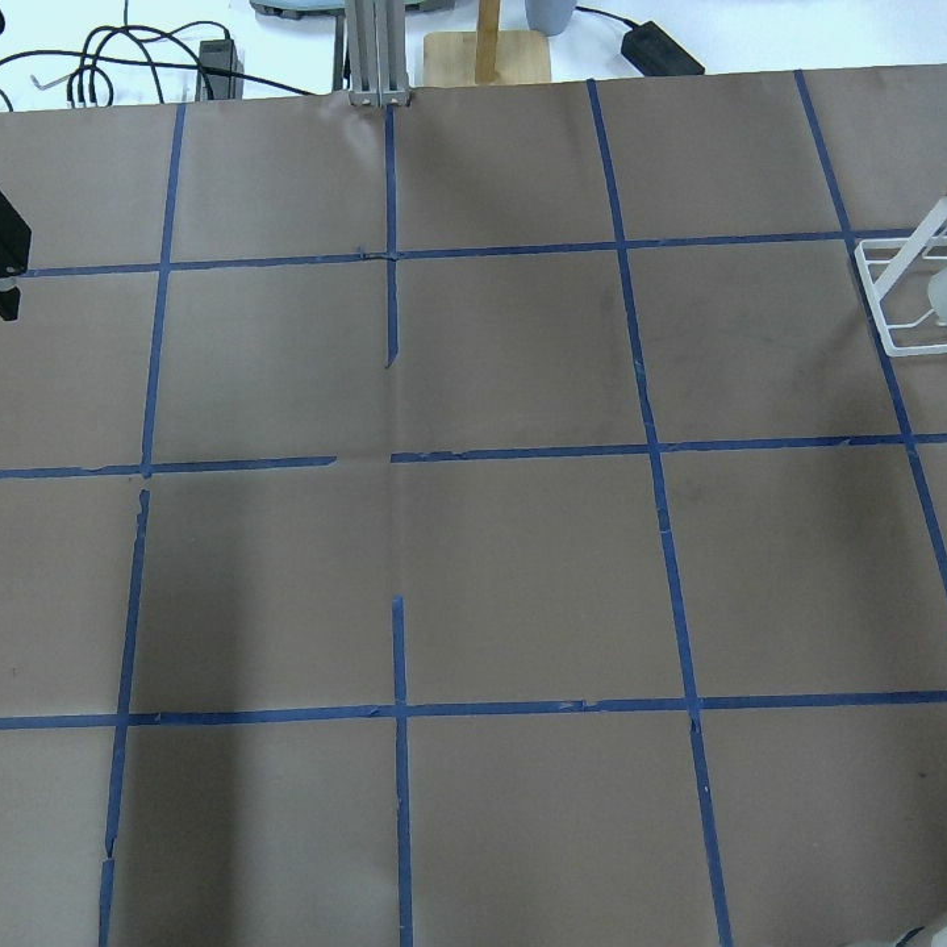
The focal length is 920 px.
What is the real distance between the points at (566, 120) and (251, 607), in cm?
65.2
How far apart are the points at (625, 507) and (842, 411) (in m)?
0.231
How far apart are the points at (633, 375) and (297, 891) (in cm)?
56.1
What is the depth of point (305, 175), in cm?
103.6
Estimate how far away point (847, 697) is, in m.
0.772
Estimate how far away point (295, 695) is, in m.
0.796
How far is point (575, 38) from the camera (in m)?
1.203
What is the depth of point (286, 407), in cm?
91.3
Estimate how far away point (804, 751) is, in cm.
75.3
